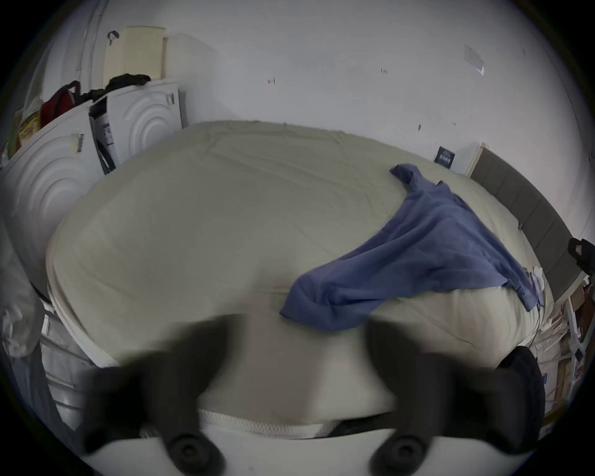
What's the depth to the spot at 299,152? Answer in millimetres.
It's roughly 486 mm from the lens.
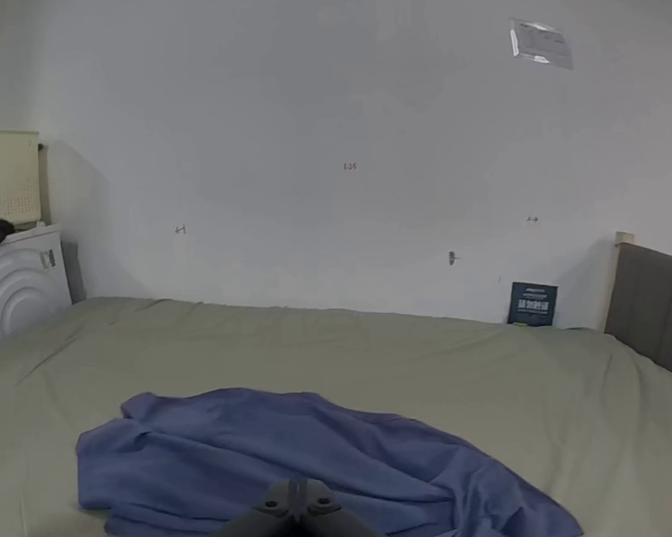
What's the depth to the spot at 175,370? Answer in millimetres.
It's roughly 653 mm from the lens.
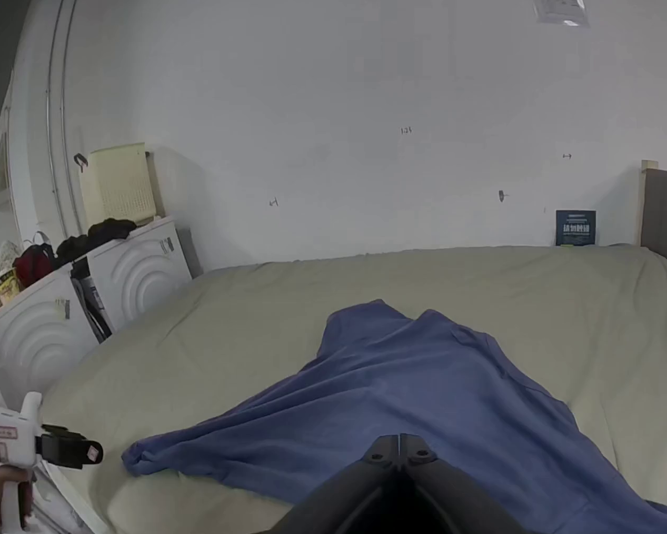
What's the depth to the spot at 377,262? Answer in millimetres.
It's roughly 1055 mm from the lens.
